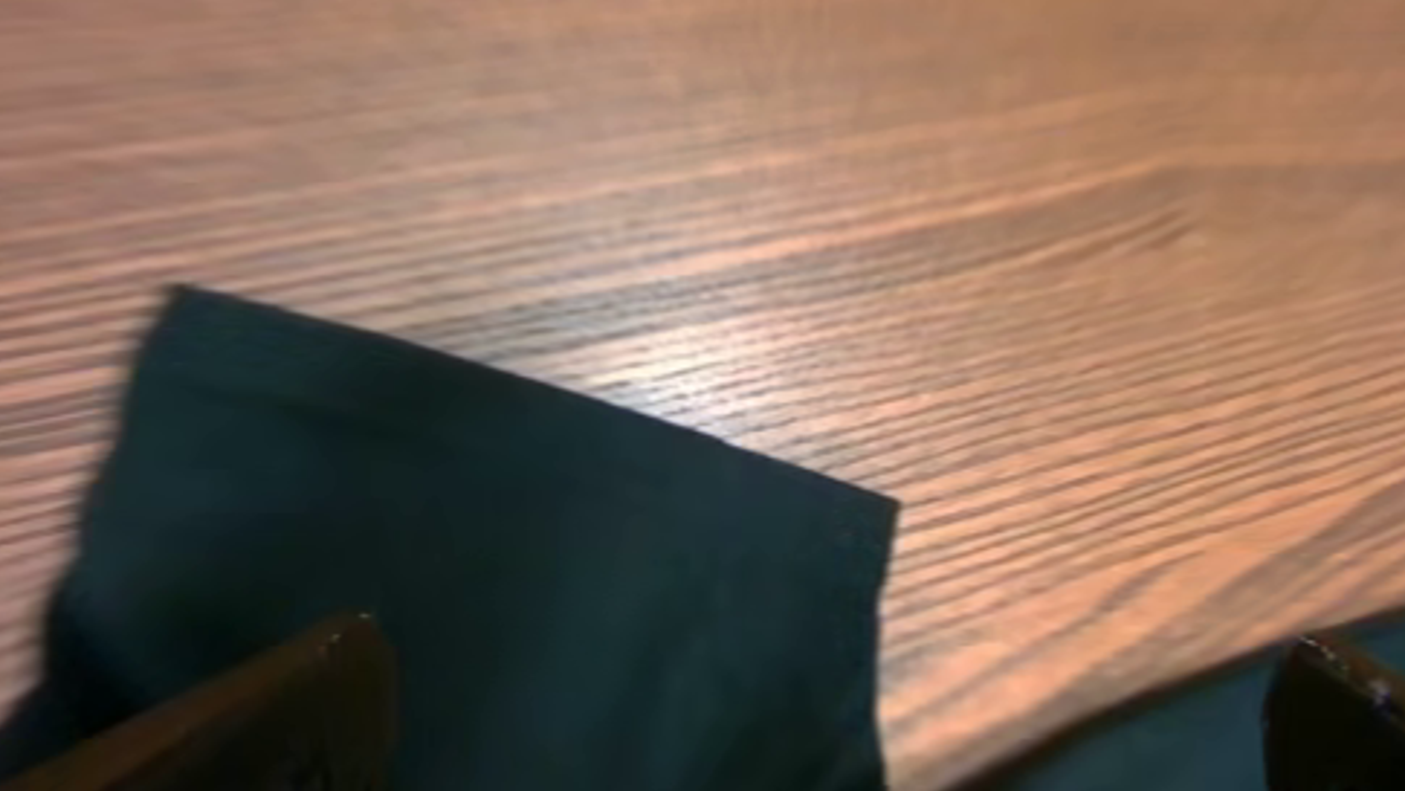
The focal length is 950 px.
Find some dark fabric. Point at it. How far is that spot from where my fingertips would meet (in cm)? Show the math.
Where the fingertips would meet: at (830, 669), depth ≈ 9.5 cm
Dark fabric: at (612, 578), depth ≈ 19.6 cm
Forward = object depth - fingertip depth = 19.6 - 9.5 = 10.1 cm
Right of the fingertips ≈ -4.6 cm
Down from the fingertips ≈ 1.7 cm
Distance = √(forward² + right² + down²) = √(10.1² + (-4.6)² + 1.7²) = 11.2 cm
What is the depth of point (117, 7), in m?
0.189
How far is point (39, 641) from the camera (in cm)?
16.4
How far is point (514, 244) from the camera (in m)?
0.204
